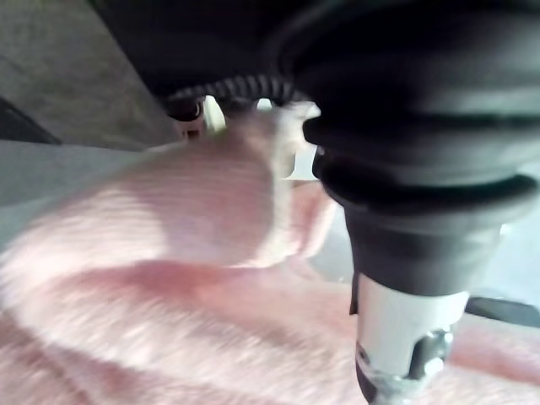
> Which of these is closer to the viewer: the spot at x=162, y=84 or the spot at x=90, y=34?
The spot at x=162, y=84.
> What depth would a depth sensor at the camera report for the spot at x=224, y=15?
75 mm.
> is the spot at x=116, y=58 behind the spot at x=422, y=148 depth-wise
Yes.
